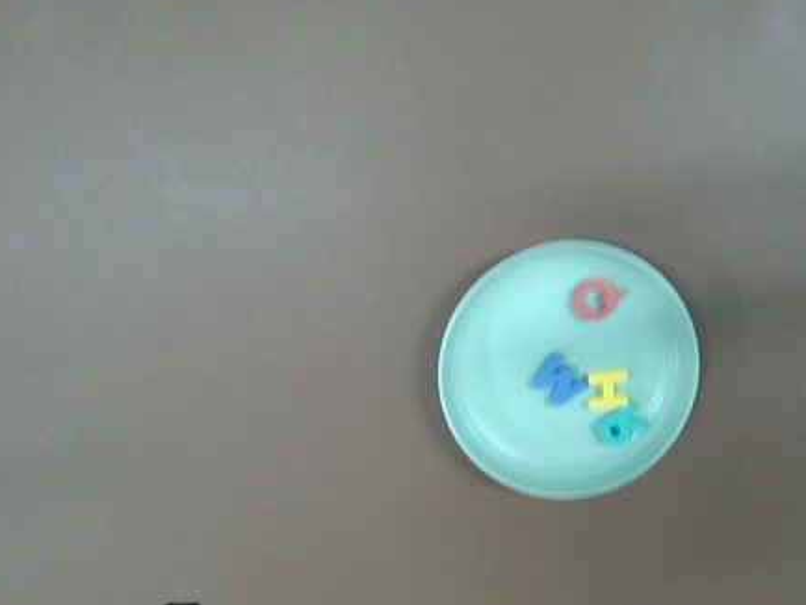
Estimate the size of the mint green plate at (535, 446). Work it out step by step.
Physical size ≈ 19.8 cm
Opposite edges: (439, 369), (699, 369)
Size in the image = 699 - 439 = 260 px
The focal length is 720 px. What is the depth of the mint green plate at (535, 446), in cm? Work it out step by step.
Depth = focal length * physical size / size in the image = 720 * 19.8 / 260 = 54.8 cm
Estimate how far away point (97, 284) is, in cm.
54.7
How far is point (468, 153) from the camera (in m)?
0.531
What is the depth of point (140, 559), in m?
0.603
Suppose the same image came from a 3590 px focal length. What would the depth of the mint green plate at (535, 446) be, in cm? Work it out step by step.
Depth = focal length * physical size / size in the image = 3590 * 19.8 / 260 = 273.4 cm
